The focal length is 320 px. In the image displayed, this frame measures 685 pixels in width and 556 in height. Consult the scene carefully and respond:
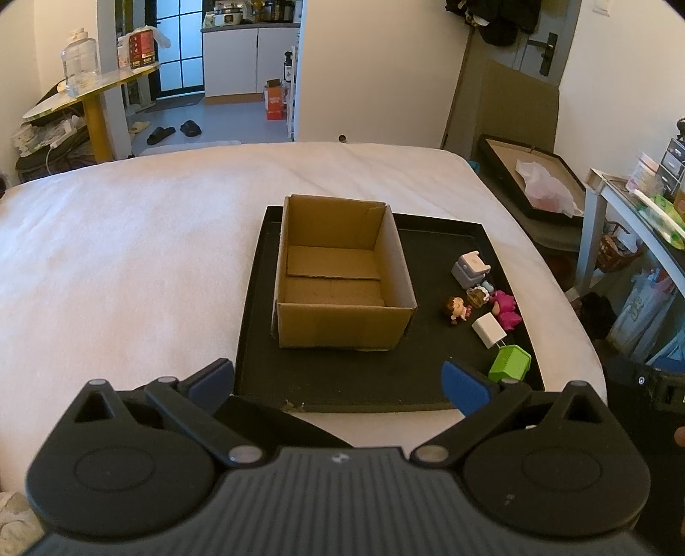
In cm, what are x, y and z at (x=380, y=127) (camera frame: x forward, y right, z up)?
(169.5, 24.0, 92.3)

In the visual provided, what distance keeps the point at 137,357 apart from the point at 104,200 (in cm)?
47.1

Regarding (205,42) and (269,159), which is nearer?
(269,159)

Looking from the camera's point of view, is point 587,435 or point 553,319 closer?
point 587,435

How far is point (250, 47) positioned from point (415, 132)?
1620mm

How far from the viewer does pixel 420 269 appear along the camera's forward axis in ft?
1.695

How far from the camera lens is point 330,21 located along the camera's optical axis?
46.69 inches

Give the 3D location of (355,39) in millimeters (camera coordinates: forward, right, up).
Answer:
(1275, 83, 1259)

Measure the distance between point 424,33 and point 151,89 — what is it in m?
2.709

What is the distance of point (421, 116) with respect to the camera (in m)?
1.656

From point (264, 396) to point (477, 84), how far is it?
5.833ft

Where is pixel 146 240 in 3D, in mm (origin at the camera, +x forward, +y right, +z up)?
(503, -353, 83)

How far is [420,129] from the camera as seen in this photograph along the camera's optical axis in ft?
5.664

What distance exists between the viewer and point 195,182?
2.117 ft

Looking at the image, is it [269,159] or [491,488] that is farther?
[269,159]

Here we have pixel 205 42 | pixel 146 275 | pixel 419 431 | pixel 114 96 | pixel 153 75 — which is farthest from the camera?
pixel 153 75

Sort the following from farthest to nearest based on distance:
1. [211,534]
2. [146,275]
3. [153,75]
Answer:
[153,75] → [146,275] → [211,534]

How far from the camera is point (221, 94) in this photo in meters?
2.319

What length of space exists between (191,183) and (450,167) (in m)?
0.670

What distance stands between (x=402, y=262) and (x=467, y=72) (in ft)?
5.507

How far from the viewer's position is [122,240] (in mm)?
499

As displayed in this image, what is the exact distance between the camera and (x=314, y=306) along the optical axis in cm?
31.9

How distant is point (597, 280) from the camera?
0.710m
